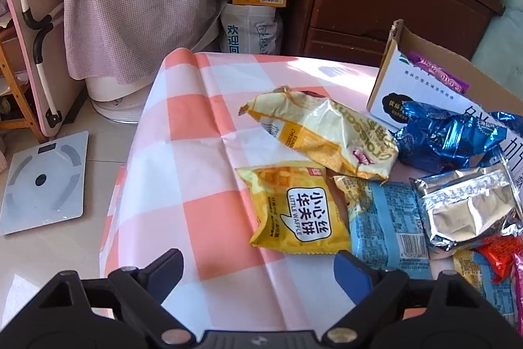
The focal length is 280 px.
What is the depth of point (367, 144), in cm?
18.4
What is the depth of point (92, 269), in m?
0.44
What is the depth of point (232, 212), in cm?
18.4
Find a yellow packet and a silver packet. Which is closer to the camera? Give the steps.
Yellow packet: at (337, 136), depth ≈ 18.3 cm
Silver packet: at (467, 208), depth ≈ 15.6 cm
Comparison: 15.6 < 18.3
Answer: silver packet
